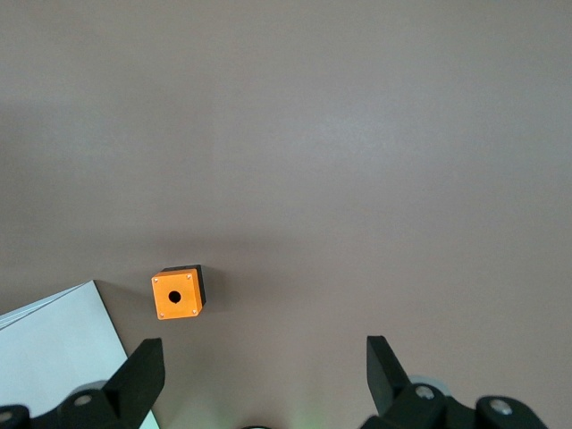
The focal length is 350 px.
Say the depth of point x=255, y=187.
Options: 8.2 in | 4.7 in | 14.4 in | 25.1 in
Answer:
25.1 in
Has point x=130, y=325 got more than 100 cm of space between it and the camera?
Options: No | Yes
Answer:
No
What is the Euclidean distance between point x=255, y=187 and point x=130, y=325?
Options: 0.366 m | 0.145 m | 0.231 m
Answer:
0.366 m
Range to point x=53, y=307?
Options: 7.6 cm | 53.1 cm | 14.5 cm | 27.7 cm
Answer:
53.1 cm
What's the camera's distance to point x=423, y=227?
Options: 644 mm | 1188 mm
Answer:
644 mm
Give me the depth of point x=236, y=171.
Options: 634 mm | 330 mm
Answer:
634 mm
